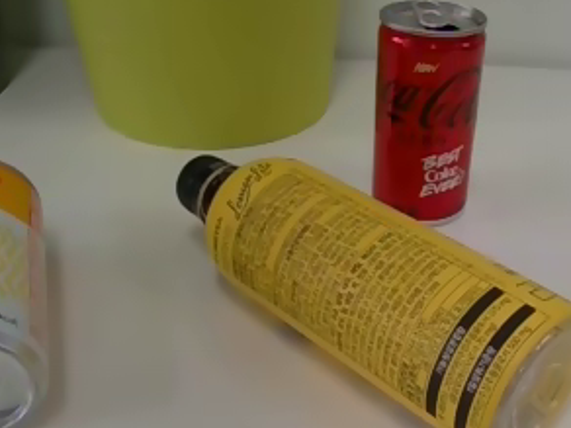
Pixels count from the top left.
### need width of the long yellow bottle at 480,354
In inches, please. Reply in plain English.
The physical width of the long yellow bottle at 480,354 comes out to 2.3 in.

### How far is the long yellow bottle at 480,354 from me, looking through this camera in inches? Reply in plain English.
The distance between the lens and the long yellow bottle at 480,354 is 9.8 in.

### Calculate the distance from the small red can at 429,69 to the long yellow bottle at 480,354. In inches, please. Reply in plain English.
Taking depth into account, the small red can at 429,69 and the long yellow bottle at 480,354 are 6.7 in apart.

